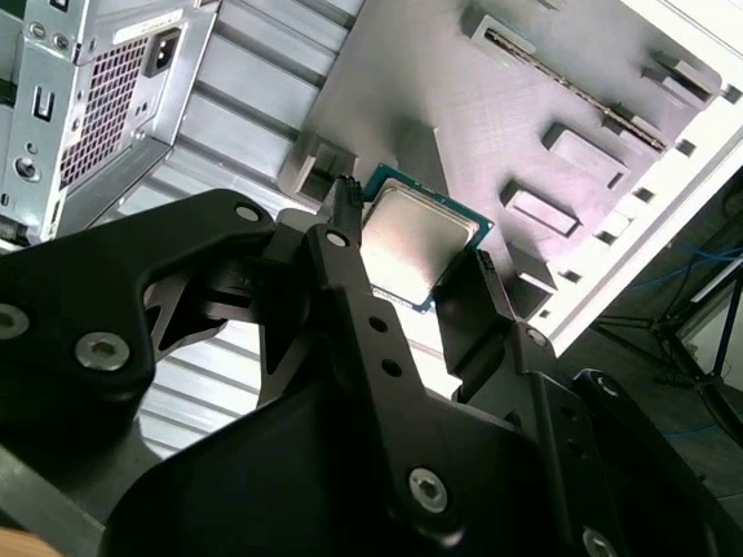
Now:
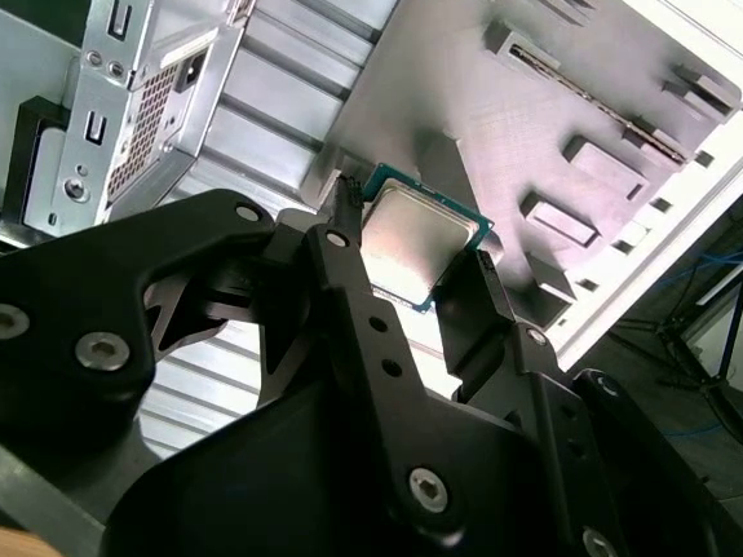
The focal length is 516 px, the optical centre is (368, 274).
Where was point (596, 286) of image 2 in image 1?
[579, 277]
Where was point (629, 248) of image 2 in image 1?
[612, 239]
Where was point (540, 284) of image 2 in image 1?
[520, 274]
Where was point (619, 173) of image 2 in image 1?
[599, 162]
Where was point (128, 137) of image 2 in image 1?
[80, 114]
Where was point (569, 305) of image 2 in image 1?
[549, 296]
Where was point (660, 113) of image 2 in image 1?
[640, 99]
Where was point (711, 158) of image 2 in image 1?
[693, 146]
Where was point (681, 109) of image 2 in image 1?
[661, 95]
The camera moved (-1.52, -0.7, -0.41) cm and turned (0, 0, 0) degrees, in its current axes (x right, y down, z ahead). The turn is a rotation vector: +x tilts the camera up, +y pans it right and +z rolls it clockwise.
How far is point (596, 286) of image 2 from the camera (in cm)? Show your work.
Match in image 1: (579, 277)
Lens distortion: small
Without the rotation = (579, 277) rotated by (0, 0, 0) degrees = (579, 277)
Parallax in x = 579 - 596 = -17 px
Pixels from centre = 579 - 368 = 211 px
Depth = (focal length * move right - pixels from centre * move ahead) / parallax = (516 * (-1.52) - 211 * (-0.41)) / (-17) = (-784.32 - (-86.51)) / (-17) = -697.81 / (-17) = 41.0 cm
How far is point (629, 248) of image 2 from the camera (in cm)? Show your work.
Match in image 1: (612, 239)
Lens distortion: small
Without the rotation = (612, 239) rotated by (0, 0, 0) degrees = (612, 239)
Parallax in x = 612 - 629 = -17 px
Pixels from centre = 612 - 368 = 244 px
Depth = (focal length * move right - pixels from centre * move ahead) / parallax = (516 * (-1.52) - 244 * (-0.41)) / (-17) = (-784.32 - (-100.04)) / (-17) = -684.28 / (-17) = 40.3 cm
